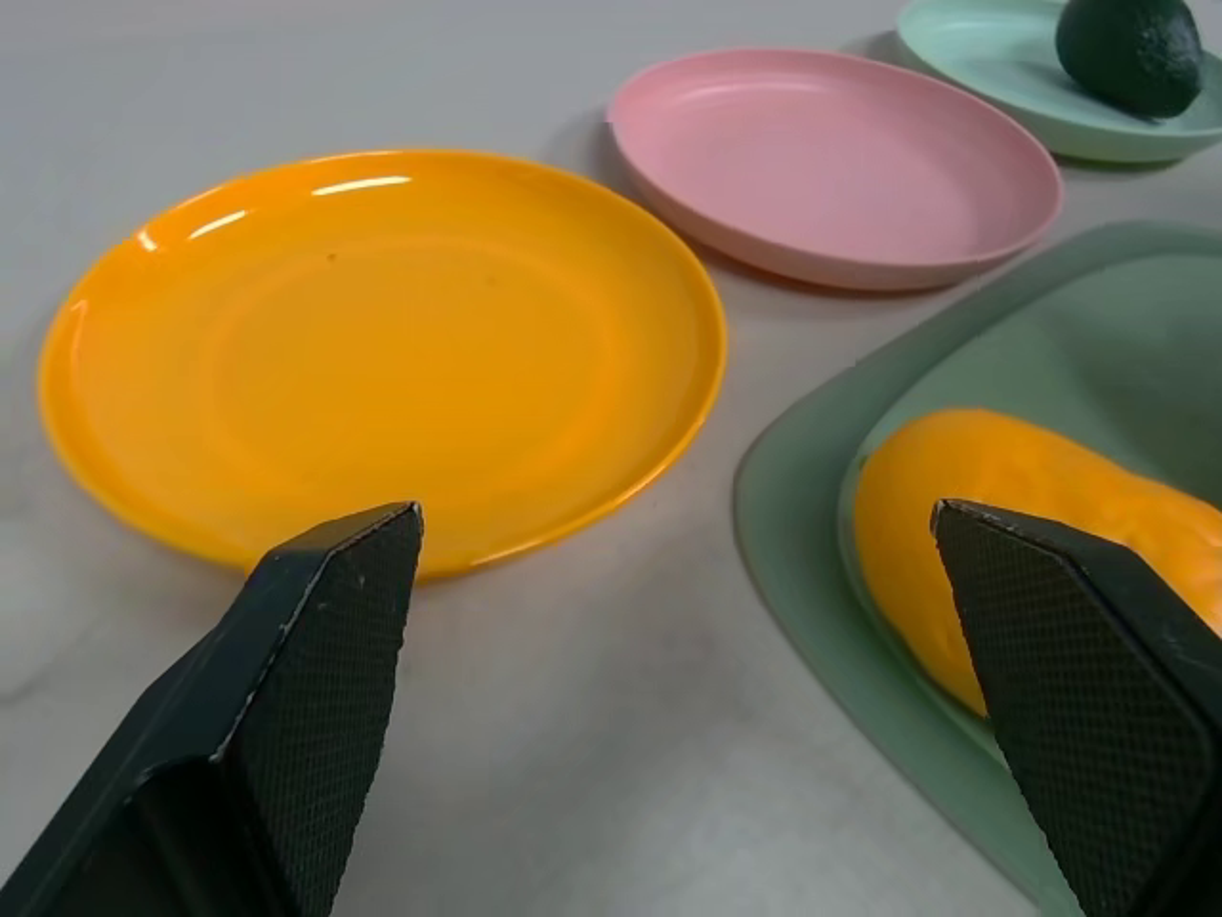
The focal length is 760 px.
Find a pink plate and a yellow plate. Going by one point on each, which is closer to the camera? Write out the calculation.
Pink plate: pixel (837, 170), depth: about 34.3 cm
Yellow plate: pixel (472, 335), depth: about 25.2 cm
Depths: 25.2 < 34.3
Closer to the camera: yellow plate
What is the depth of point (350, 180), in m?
0.284
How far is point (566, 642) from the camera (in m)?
0.182
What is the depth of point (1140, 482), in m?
0.160
